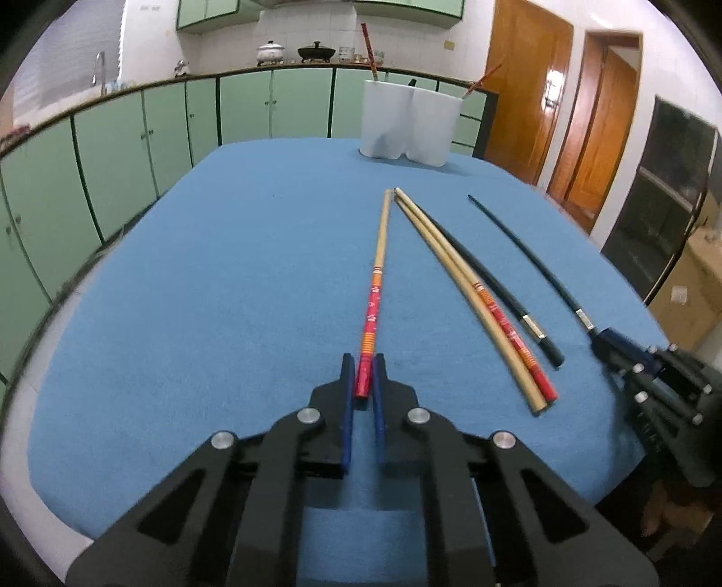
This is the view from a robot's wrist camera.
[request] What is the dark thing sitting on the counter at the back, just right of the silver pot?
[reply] A black pan with a lid
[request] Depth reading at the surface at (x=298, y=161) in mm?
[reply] 344
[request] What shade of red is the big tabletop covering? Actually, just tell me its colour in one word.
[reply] Blue
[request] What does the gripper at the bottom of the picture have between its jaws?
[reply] A red-and-tan chopstick
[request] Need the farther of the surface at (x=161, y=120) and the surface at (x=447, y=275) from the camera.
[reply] surface at (x=161, y=120)
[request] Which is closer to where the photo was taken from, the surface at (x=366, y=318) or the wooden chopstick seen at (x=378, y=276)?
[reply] surface at (x=366, y=318)
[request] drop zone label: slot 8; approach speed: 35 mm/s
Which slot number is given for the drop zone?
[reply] The drop zone is slot 8.
